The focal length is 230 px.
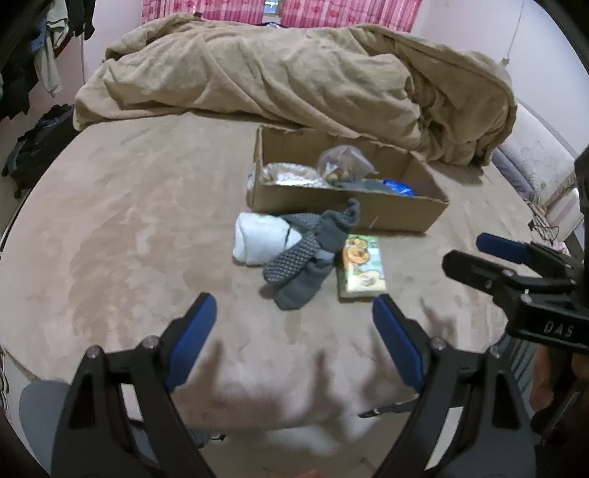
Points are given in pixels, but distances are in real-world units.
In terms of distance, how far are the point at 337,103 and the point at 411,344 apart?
43.4cm

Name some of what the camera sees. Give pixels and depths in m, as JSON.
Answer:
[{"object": "bed", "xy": [110, 239], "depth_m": 0.196}, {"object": "box", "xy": [392, 214], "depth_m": 0.253}]

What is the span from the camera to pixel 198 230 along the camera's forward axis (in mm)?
228

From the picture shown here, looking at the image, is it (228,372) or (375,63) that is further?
(375,63)

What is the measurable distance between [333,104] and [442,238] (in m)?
0.318

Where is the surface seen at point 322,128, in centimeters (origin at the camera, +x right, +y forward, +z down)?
(5.9, 40.8, -21.8)

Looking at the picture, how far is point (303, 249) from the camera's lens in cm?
18.7

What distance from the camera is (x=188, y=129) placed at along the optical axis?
357mm

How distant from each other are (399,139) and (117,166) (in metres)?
0.556

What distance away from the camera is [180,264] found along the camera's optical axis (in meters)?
0.202

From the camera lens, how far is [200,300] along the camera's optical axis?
10.3 cm

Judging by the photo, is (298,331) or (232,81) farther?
(232,81)

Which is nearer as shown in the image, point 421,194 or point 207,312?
point 207,312

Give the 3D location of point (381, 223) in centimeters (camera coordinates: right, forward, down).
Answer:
(11.1, 26.8, -1.8)

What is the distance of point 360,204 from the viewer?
0.764ft

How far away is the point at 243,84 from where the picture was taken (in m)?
0.353

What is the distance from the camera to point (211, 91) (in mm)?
353

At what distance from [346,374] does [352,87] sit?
0.465 metres
